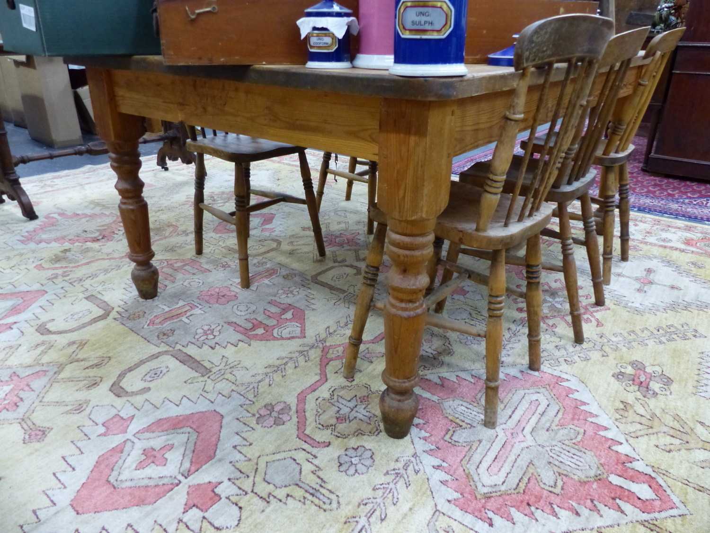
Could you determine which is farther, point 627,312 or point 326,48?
point 627,312

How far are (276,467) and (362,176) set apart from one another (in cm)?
189

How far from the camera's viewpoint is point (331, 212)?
2895 mm

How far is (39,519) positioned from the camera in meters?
1.06

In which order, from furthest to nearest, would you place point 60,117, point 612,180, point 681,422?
point 60,117
point 612,180
point 681,422

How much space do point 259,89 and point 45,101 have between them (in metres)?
3.90

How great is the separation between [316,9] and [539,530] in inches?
48.6

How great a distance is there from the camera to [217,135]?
2.26 m

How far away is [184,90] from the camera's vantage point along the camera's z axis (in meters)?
1.38

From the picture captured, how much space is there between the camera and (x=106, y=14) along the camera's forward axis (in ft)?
4.30

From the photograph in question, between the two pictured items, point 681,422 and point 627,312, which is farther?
point 627,312

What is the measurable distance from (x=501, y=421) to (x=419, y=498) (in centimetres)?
36

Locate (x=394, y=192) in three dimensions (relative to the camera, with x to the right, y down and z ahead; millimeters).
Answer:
(81, -154, 1028)

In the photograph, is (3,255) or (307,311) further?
(3,255)

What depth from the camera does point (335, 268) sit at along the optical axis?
7.27 feet

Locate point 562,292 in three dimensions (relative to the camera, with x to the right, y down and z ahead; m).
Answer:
(0.85, 0.11, 2.04)

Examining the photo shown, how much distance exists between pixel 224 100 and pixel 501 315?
920 millimetres

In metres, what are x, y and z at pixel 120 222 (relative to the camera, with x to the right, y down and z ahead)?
(-1.30, -0.24, 2.76)

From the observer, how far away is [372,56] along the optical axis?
1178mm

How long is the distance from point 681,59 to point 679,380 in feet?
9.52

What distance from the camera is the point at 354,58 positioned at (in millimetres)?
1218

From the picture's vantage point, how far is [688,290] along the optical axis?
203 cm

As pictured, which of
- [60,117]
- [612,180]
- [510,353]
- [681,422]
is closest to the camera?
[681,422]
